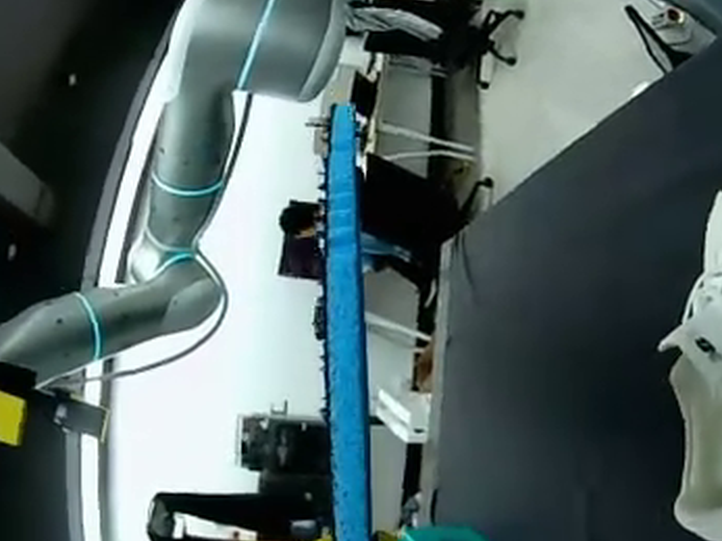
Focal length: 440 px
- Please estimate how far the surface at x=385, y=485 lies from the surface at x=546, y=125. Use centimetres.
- Around 274 cm.
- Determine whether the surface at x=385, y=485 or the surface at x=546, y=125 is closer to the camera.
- The surface at x=546, y=125.
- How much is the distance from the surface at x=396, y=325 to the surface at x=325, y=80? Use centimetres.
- Around 262 cm.
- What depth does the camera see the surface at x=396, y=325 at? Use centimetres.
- Around 298 cm.
